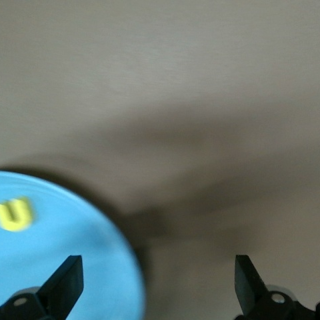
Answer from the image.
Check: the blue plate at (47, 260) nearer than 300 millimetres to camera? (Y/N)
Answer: Y
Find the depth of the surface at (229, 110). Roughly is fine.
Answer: About 19 centimetres
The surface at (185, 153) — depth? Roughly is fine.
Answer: About 20 centimetres
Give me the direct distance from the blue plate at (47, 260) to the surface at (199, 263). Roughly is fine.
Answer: About 13 centimetres
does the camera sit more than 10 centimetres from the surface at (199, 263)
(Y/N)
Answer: Y
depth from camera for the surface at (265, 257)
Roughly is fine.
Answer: About 21 centimetres
